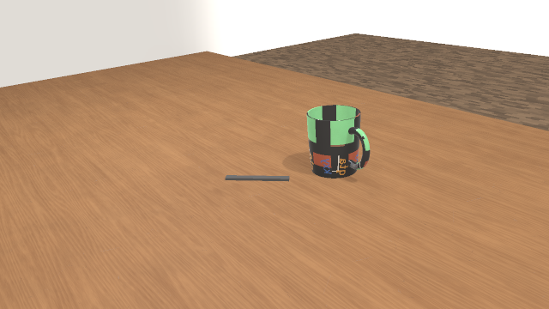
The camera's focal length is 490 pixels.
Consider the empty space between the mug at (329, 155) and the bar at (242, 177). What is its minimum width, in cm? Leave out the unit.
3.7
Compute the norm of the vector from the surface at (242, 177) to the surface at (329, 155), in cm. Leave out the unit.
12.9
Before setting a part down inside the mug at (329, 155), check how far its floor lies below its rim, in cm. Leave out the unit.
7.8
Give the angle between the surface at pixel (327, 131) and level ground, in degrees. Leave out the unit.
89
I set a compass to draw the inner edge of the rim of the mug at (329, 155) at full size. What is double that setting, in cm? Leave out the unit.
7.2
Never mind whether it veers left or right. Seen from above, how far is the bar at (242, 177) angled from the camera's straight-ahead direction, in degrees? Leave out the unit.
80
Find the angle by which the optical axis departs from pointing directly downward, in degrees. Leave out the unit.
68
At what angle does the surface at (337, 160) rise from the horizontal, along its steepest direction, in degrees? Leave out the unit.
86
